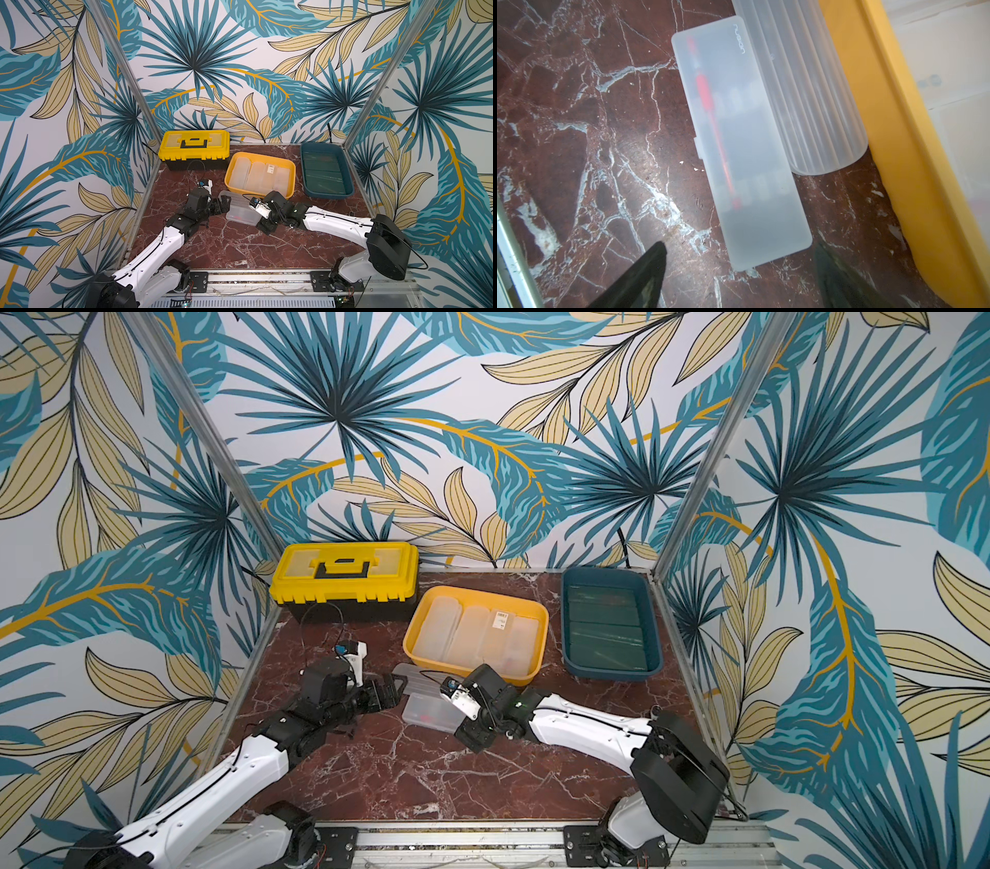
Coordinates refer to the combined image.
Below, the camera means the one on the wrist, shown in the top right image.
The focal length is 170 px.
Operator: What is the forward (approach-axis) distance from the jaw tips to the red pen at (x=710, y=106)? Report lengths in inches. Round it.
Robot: 4
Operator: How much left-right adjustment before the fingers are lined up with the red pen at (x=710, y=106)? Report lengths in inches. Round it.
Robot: 1 left
